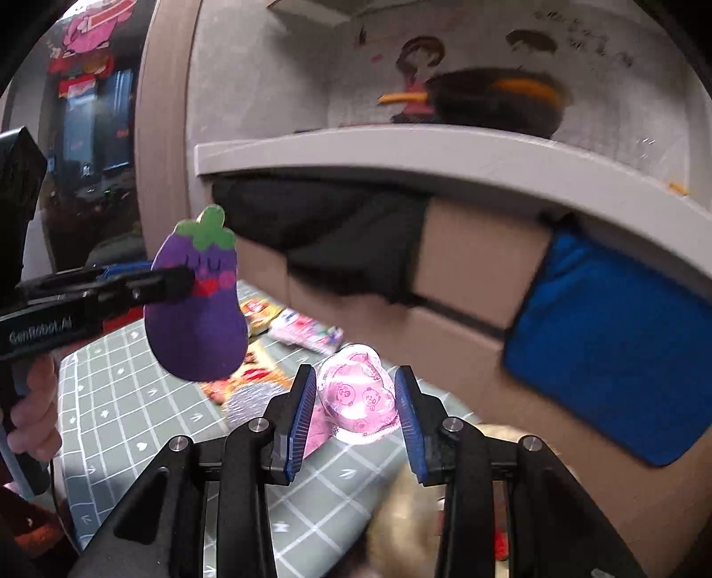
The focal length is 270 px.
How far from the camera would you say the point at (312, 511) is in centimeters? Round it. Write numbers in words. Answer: Twenty-two centimetres
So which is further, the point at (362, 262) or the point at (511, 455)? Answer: The point at (362, 262)
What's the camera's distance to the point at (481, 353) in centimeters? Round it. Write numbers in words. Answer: Thirty-two centimetres
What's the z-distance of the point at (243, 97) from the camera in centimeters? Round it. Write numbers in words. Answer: Seventy-one centimetres
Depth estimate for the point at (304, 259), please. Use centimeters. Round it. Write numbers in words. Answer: Forty-seven centimetres
